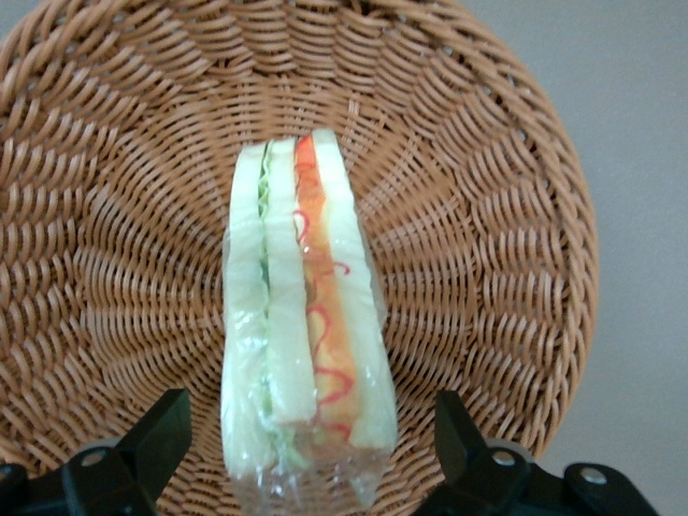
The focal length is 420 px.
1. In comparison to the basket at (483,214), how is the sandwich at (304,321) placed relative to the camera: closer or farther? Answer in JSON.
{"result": "closer"}
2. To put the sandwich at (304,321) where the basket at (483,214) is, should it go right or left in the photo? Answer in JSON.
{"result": "right"}
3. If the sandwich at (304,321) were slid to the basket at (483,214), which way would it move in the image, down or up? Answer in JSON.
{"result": "up"}
